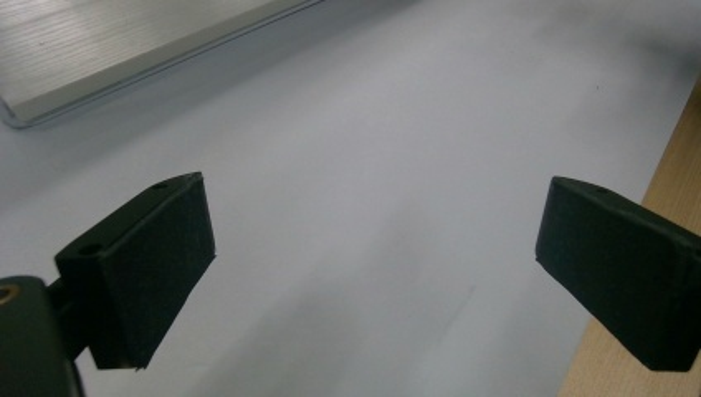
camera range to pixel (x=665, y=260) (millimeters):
62
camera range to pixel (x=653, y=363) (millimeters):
65
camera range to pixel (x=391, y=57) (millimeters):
242
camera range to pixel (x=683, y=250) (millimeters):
60
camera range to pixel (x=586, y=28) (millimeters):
290
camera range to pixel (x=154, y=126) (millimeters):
185
